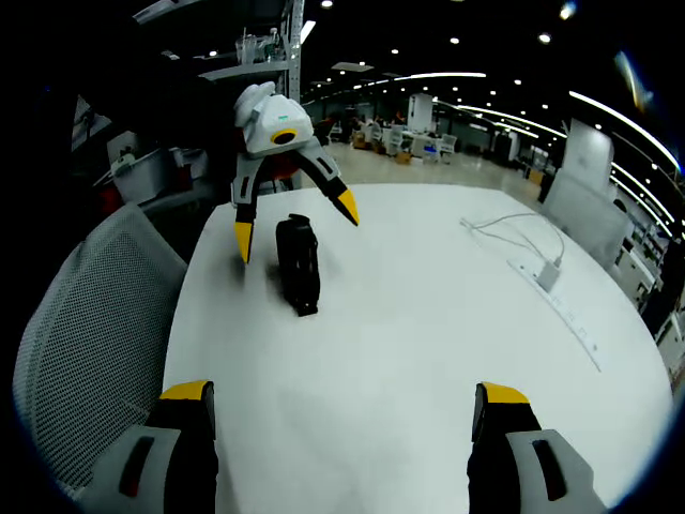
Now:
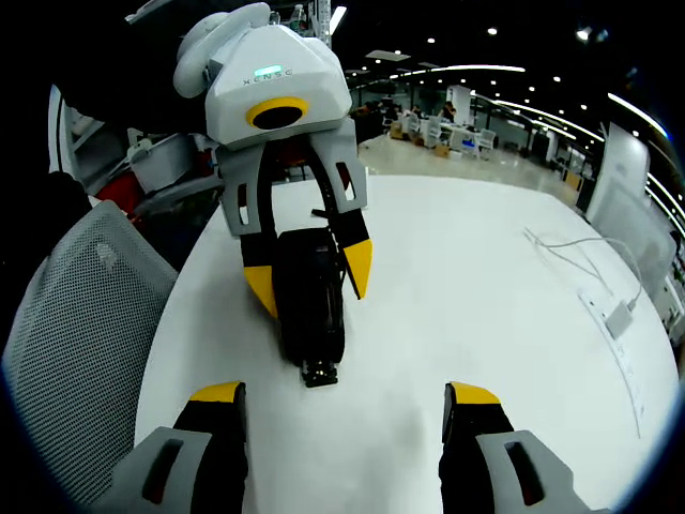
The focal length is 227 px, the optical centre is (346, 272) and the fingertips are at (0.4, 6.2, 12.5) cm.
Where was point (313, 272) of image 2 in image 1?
[299, 239]
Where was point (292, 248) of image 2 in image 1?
[284, 226]
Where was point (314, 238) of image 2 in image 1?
[298, 220]
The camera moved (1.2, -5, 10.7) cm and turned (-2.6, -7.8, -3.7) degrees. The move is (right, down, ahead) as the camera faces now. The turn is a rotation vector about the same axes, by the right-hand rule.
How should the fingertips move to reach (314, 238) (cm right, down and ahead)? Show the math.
In image 1: (298, 220)
Lens distortion: too large to triangulate
Estimated depth ~ 14.6 cm
Right of the camera = (x - centre x) * depth / focal length = (314 - 346) * 14.6 / 227 = -2.1 cm
Down from the camera = (y - centre y) * depth / focal length = (238 - 272) * 14.6 / 227 = -2.2 cm
Offset = (right, down, depth) - fingertips = (-2.1, -2.2, 14.6) - (0.4, 6.2, 12.5) = (-2.5, -8.4, 2.1) cm
If I closed now, would that point be between the fingertips? no
